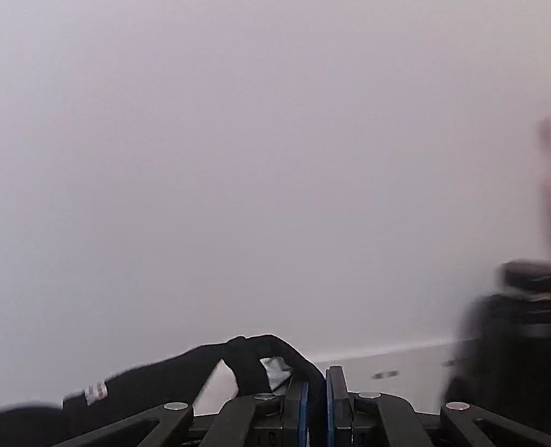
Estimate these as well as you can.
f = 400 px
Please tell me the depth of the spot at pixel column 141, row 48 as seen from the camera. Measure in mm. 329 millimetres
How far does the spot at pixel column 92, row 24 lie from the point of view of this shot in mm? 316 millimetres
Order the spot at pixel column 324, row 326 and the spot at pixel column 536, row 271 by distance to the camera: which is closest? the spot at pixel column 536, row 271
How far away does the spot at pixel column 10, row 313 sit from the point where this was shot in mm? 329 millimetres
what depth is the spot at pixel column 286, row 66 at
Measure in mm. 352 millimetres
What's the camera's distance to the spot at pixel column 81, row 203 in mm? 336 millimetres
